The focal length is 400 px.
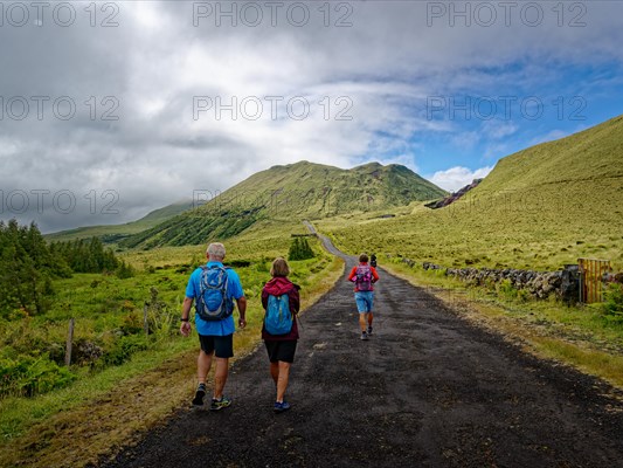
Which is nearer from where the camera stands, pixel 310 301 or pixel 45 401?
pixel 45 401

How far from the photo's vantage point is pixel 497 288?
20.2 m

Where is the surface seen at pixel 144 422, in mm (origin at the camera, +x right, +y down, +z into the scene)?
(-2530, 2858, 5975)

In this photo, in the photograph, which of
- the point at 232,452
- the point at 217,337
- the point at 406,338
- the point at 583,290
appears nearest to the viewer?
the point at 232,452

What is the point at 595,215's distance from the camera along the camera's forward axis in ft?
219

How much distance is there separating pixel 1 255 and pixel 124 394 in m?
62.2

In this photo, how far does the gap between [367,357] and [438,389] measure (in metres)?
2.47

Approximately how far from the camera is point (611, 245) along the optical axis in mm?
39475

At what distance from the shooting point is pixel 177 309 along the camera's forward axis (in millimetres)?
19895

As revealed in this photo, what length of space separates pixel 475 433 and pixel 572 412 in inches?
70.3

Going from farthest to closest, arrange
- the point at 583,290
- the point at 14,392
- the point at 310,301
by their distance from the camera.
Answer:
the point at 310,301 > the point at 583,290 > the point at 14,392

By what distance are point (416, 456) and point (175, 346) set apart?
8626 mm

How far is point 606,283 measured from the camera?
13.5 m

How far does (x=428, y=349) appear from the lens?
32.1 feet

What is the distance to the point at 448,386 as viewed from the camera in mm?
7005

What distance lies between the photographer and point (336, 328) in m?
12.9

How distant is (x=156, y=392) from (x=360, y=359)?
14.2 feet

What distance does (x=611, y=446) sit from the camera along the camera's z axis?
4775 mm

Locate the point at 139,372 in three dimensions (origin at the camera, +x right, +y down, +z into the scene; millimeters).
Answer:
(-3999, 3227, 9190)

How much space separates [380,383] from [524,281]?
538 inches

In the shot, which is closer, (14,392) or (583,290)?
(14,392)

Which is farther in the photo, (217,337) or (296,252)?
(296,252)

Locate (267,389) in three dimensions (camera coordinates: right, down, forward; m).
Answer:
(-0.82, 2.84, 7.27)
